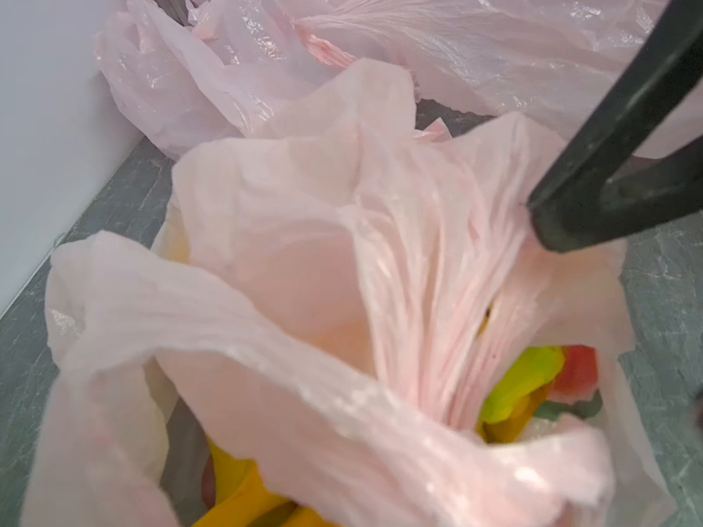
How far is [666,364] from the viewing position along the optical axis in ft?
0.723

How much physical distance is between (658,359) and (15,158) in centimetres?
57.3

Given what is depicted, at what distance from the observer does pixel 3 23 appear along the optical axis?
0.455 m

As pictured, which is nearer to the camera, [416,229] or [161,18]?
[416,229]

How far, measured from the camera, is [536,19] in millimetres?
276

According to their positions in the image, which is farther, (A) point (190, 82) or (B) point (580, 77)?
(A) point (190, 82)

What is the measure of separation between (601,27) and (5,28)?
529mm

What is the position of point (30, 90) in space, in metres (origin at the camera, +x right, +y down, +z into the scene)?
(-0.316, -0.162, 0.475)

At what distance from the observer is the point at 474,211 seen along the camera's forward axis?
96mm

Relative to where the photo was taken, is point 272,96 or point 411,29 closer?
point 411,29

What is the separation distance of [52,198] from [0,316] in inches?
4.85

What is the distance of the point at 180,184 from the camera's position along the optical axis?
0.461 ft

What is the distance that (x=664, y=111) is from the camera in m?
0.072

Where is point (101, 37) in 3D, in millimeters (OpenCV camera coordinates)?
(-232, -201, 442)

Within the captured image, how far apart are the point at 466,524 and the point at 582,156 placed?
6.7 cm

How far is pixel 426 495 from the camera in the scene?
0.223 feet

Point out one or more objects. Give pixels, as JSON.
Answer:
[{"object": "banana", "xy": [280, 524]}]

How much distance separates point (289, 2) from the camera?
0.494 m
